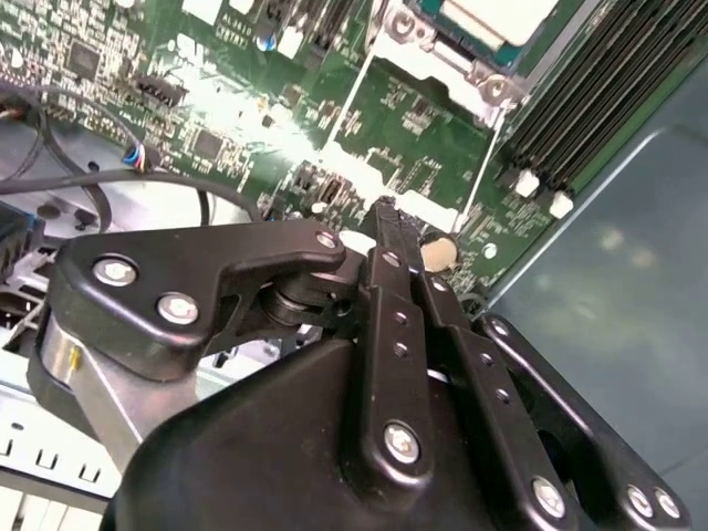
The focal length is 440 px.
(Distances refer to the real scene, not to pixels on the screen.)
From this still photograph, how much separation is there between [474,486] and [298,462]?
0.031m

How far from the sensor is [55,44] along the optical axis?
17.9 cm

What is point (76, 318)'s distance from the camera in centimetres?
6.6

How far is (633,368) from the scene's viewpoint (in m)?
0.172

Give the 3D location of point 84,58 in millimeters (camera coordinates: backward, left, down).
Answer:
(-181, 112, -86)

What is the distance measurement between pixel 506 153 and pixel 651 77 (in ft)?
0.207

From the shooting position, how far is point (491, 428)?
0.246ft

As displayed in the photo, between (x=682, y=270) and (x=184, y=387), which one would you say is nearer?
(x=184, y=387)

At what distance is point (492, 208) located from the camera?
0.215 metres

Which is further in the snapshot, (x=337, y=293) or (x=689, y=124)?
(x=689, y=124)

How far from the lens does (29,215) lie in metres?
0.171

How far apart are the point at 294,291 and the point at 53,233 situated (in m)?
0.180

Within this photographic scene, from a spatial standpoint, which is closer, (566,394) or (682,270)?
(566,394)

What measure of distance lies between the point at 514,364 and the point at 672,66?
15.5 cm

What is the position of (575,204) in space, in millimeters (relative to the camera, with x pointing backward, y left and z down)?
(-209, -107, -28)

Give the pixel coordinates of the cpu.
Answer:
(492, 14)

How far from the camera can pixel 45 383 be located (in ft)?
0.249

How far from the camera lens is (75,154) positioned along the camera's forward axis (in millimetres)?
216
